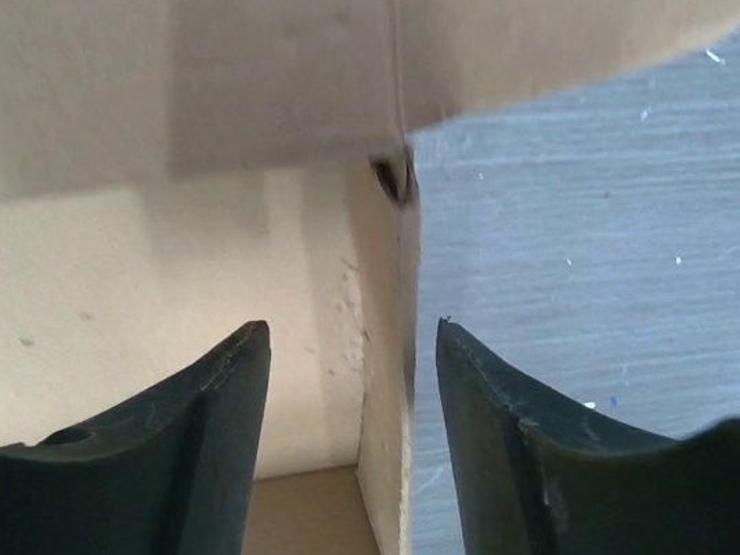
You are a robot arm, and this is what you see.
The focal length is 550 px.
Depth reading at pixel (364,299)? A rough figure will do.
19 cm
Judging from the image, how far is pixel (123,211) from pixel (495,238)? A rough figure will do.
12 cm
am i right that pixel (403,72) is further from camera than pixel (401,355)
nope
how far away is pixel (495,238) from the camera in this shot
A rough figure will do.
19 cm
